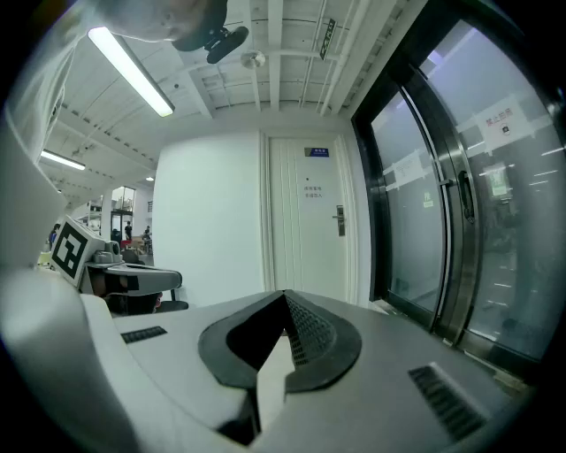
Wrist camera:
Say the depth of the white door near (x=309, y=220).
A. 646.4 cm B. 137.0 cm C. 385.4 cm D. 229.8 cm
B. 137.0 cm
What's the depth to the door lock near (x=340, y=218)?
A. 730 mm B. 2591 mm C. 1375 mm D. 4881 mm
C. 1375 mm
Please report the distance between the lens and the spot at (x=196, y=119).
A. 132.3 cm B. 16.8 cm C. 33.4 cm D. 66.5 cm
A. 132.3 cm
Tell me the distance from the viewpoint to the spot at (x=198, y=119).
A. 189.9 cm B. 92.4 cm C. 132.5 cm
C. 132.5 cm
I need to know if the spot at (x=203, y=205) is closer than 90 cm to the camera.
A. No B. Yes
A. No
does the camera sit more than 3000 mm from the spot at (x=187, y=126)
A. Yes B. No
B. No
